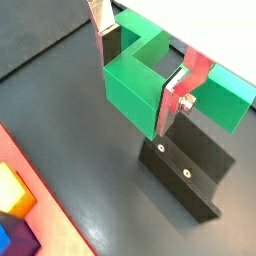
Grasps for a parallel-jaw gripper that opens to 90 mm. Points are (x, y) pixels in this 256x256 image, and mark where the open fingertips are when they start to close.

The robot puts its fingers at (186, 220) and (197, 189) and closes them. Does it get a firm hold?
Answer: Yes

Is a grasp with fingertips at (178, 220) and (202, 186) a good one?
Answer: Yes

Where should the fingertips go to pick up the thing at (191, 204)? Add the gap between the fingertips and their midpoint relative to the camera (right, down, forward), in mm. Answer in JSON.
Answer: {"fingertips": [[163, 202], [179, 165]], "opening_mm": 54, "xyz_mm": [70, 61, 234]}

